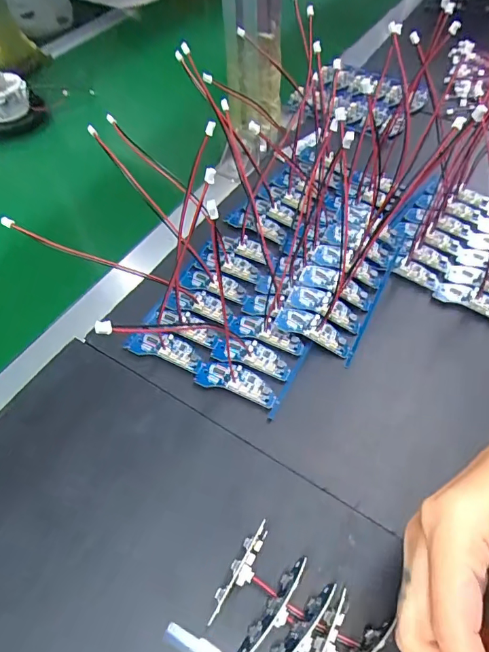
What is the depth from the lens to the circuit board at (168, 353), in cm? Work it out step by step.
Edges: (128, 338), (201, 361)
Actual size across the view ~ 6.4 cm
Apparent size = sqrt((201 - 128)**2 + (361 - 338)**2) = 77 px
Focal length ~ 440 px
Depth = focal length * actual size / apparent size = 440 * 6.4 / 77 = 36.6 cm
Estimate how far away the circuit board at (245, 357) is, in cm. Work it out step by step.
Edges: (213, 344), (290, 369)
Actual size across the view ~ 6.6 cm
Apparent size = sqrt((290 - 213)**2 + (369 - 344)**2) = 81 px
Depth = focal length * actual size / apparent size = 440 * 6.6 / 81 = 35.9 cm
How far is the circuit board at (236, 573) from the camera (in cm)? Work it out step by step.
Edges: (265, 520), (207, 627)
Actual size across the view ~ 7.4 cm
Apparent size = sqrt((265 - 207)**2 + (627 - 520)**2) = 122 px
Depth = focal length * actual size / apparent size = 440 * 7.4 / 122 = 26.7 cm
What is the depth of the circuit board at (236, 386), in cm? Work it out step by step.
Edges: (196, 368), (276, 396)
Actual size across the view ~ 6.6 cm
Apparent size = sqrt((276 - 196)**2 + (396 - 368)**2) = 85 px
Depth = focal length * actual size / apparent size = 440 * 6.6 / 85 = 34.2 cm
